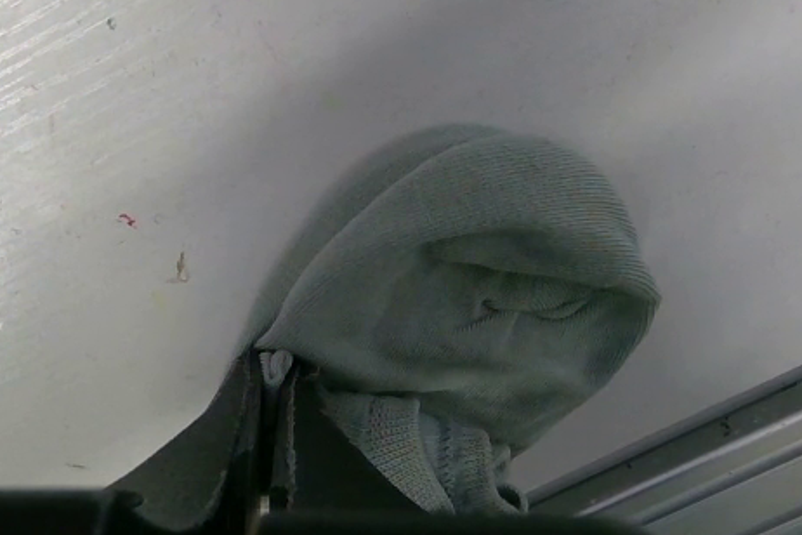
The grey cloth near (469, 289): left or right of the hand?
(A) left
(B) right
B
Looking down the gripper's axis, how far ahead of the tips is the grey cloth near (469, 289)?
1.0 cm.
